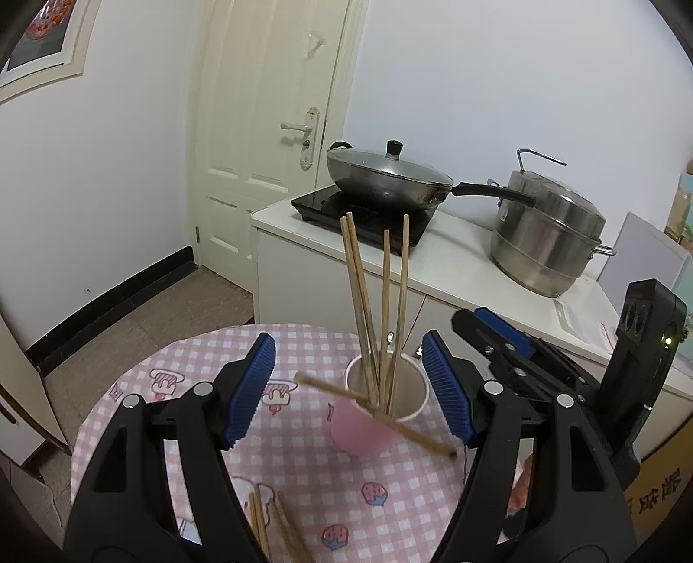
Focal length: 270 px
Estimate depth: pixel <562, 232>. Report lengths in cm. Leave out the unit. 41.2
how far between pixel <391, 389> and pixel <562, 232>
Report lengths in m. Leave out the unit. 0.467
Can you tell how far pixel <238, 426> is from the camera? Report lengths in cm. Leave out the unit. 7.0
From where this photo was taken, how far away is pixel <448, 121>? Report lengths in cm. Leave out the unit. 70.5
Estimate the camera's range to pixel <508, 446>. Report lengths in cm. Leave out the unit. 4.8
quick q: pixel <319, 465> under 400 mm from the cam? yes
